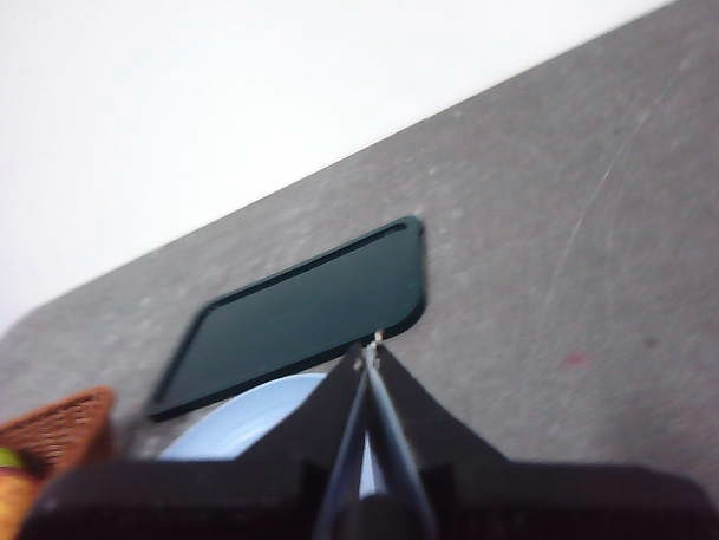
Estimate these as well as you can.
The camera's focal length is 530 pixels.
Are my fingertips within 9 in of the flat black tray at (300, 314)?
no
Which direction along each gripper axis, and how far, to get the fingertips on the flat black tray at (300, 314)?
2.3 in left, 5.7 in down, 12.2 in forward
